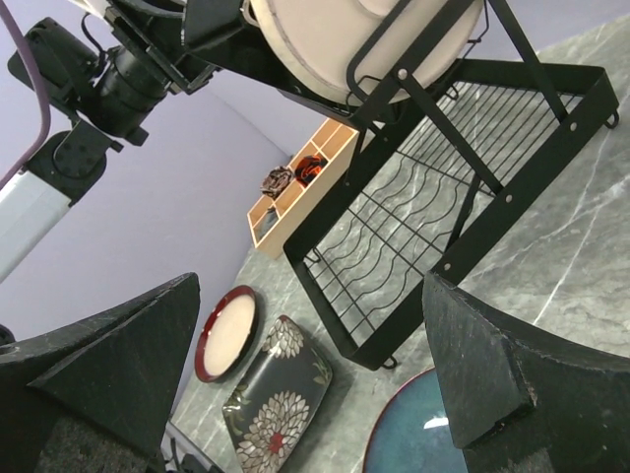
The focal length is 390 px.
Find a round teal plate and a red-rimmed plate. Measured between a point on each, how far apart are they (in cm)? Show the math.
Round teal plate: pixel (409, 440), depth ≈ 38.8 cm
Red-rimmed plate: pixel (228, 334), depth ≈ 78.6 cm
Difference in the image plane ≈ 27.9 cm
Depth difference = 78.6 − 38.8 = 39.8 cm
Straight-line distance = √(difference in the image plane² + depth difference²) = √(27.9² + 39.8²) = 48.6 cm
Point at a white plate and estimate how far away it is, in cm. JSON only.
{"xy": [316, 36], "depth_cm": 29.0}
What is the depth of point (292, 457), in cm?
50.8
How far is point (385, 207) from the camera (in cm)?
62.3
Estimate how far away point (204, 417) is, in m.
0.713
